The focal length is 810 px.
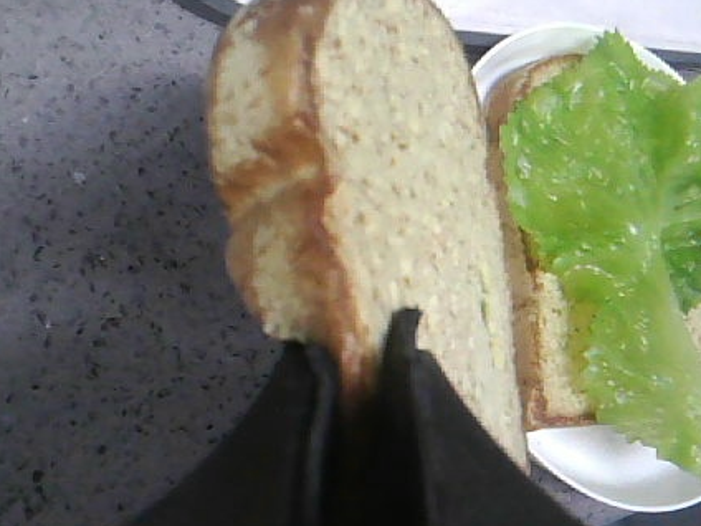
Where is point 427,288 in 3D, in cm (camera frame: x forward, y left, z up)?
(13.5, -1.3, -0.4)

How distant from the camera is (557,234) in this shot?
27.5 centimetres

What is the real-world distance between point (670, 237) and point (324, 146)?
0.686 ft

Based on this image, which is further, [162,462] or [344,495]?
[162,462]

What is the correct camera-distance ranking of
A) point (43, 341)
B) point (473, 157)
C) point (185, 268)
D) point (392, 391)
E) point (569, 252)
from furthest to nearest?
point (569, 252) > point (185, 268) > point (43, 341) > point (473, 157) > point (392, 391)

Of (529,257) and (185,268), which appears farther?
(529,257)

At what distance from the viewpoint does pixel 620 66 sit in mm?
301

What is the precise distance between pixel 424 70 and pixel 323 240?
0.182 ft

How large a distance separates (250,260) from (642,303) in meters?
0.19

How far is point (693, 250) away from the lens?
298 millimetres

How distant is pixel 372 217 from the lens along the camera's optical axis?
0.405ft

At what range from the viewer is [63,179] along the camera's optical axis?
0.22 m

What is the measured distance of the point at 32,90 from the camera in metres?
0.22

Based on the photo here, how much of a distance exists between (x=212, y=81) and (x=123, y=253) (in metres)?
0.11

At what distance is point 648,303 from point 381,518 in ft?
0.64

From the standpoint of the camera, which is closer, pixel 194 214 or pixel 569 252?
pixel 194 214

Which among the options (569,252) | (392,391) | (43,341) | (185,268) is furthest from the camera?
(569,252)

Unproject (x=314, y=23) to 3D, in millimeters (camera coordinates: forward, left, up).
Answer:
(123, 5, 37)

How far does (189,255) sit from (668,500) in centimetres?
18.7

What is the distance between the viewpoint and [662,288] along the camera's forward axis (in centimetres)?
27.6

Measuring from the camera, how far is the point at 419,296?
0.13m

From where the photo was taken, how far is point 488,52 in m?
0.31

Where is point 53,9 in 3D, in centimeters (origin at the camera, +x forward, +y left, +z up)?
(23.2, 8.5, 7.3)
